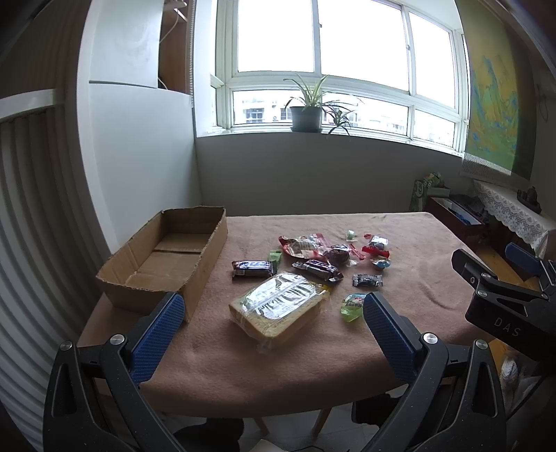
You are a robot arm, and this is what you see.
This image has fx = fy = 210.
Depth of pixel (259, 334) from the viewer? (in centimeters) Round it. About 22 centimeters from the camera.
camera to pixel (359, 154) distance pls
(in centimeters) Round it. Maybe 91 centimeters.
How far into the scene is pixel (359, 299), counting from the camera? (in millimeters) Estimated at 274 millimeters.
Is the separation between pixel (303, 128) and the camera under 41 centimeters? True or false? False
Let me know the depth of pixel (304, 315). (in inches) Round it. The camera is 10 inches from pixel (304, 315).
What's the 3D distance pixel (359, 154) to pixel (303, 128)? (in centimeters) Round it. Roughly 29 centimeters.
